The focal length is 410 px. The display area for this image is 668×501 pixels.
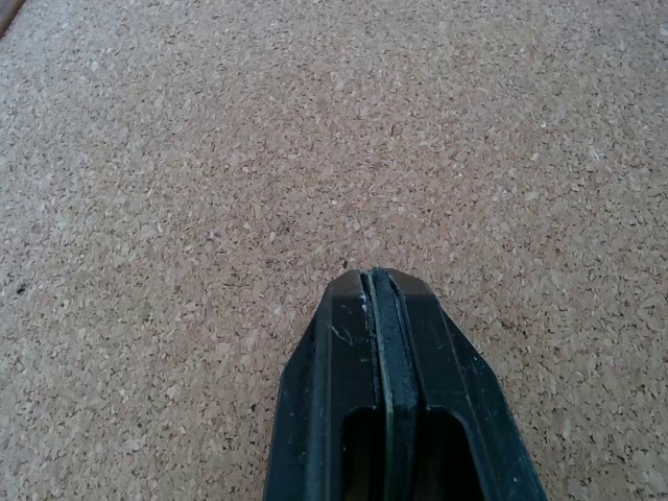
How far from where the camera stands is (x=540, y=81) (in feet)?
0.426

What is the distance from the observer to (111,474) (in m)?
0.094

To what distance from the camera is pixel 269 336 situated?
104 mm

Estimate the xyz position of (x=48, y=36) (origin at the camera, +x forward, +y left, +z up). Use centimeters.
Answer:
(16.1, 11.3, 8.6)

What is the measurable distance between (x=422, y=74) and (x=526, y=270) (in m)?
0.074

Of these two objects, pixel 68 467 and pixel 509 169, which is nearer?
pixel 68 467

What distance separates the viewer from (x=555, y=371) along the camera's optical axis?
94 mm

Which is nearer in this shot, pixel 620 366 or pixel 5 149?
pixel 620 366

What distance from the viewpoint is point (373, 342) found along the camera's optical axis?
6.8 centimetres

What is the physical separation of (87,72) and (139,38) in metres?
0.024

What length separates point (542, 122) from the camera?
12.3cm

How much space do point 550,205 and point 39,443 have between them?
144 mm

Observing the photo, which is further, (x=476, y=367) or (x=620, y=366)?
(x=620, y=366)

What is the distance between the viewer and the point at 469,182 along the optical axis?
0.384 feet

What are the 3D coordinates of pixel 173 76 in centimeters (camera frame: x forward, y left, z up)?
(14.5, 5.7, 6.3)

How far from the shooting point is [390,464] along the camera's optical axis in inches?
2.41

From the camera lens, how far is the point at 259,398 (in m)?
0.098

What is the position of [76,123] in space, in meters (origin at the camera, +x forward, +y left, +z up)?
(0.141, 0.089, 0.045)

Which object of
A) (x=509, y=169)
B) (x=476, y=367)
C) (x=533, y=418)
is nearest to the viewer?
(x=476, y=367)

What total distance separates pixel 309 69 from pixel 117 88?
6.9cm

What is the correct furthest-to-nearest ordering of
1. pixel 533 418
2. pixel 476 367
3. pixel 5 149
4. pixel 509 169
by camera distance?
1. pixel 5 149
2. pixel 509 169
3. pixel 533 418
4. pixel 476 367

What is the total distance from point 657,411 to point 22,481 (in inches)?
5.69

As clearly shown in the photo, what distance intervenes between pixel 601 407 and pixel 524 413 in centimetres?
1.7
